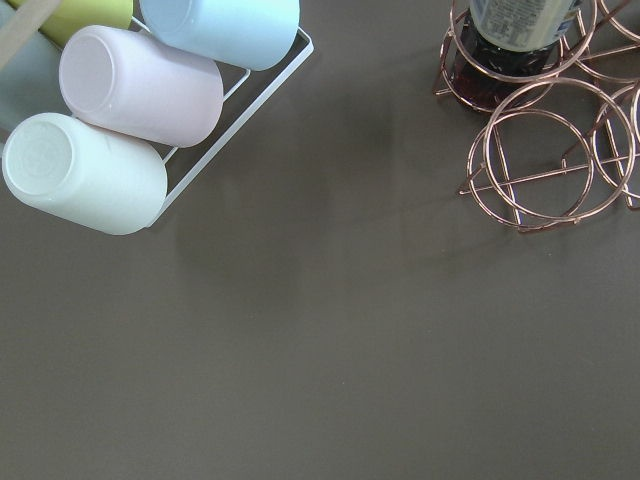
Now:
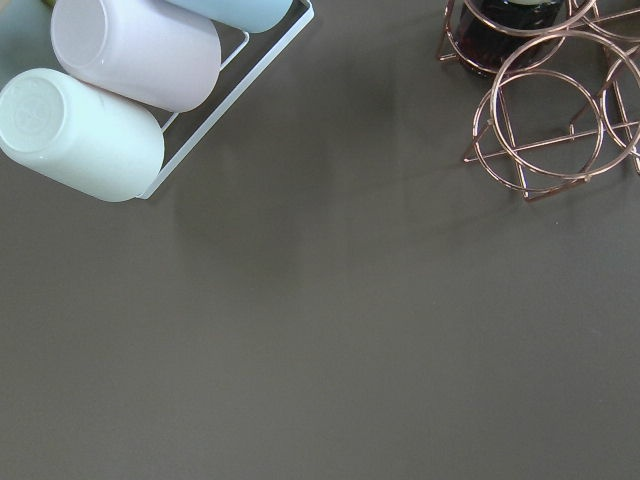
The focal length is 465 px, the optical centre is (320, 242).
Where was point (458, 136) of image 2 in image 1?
[453, 168]
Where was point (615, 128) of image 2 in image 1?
[606, 163]
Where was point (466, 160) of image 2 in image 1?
[461, 193]
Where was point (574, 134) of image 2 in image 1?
[566, 168]
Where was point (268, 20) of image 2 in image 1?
[269, 60]
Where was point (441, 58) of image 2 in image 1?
[437, 93]
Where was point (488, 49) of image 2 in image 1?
[483, 88]
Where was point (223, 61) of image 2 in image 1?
[224, 95]
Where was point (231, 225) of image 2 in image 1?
[231, 253]
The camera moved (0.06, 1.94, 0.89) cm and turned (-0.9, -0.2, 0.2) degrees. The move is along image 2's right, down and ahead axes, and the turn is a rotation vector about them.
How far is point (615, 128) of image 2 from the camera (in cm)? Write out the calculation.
Same point in image 1: (606, 163)
Lens distortion: small
With the camera's turn undone = (606, 163) rotated by (0.9, 0.2, -0.2) degrees = (609, 154)
Parallax in y = 154 - 128 = 26 px
Pixels from centre = 154 - 242 = -88 px
Depth = (focal length * move down - pixels from centre * move ahead) / parallax = (465 * 1.94 - (-88) * 0.89) / 26 = (902.1 - (-78.32)) / 26 = 980.42 / 26 = 37.7 cm
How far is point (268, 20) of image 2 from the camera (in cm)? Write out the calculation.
Same point in image 1: (269, 60)
Lens distortion: small
With the camera's turn undone = (269, 60) rotated by (0.9, 0.2, -0.2) degrees = (270, 52)
Parallax in y = 52 - 20 = 32 px
Pixels from centre = 52 - 242 = -190 px
Depth = (focal length * move down - pixels from centre * move ahead) / parallax = (465 * 1.94 - (-190) * 0.89) / 32 = (902.1 - (-169.1)) / 32 = 1071.2 / 32 = 33.5 cm
